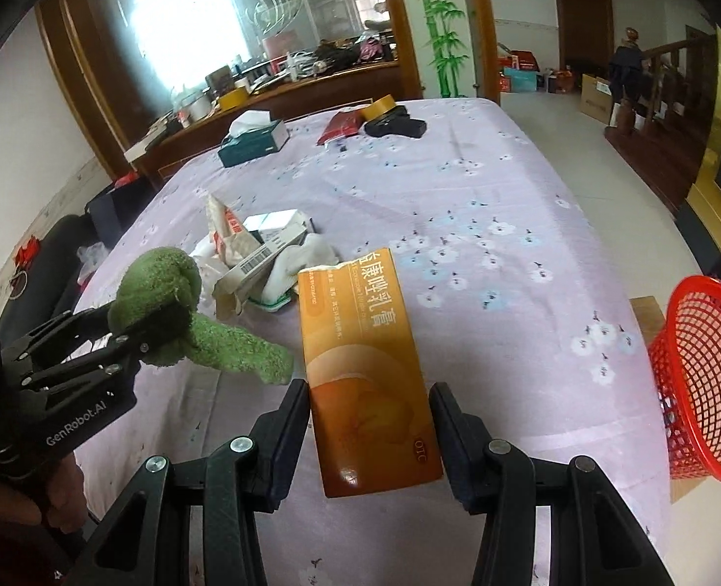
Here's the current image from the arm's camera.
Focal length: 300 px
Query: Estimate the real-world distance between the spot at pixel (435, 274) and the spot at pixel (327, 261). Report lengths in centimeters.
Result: 9.9 centimeters.
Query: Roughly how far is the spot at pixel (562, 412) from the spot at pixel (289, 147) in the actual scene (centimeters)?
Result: 63.7 centimeters.
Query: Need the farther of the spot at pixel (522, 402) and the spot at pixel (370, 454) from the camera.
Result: The spot at pixel (522, 402).
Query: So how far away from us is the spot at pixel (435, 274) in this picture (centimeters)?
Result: 26.9 centimeters.
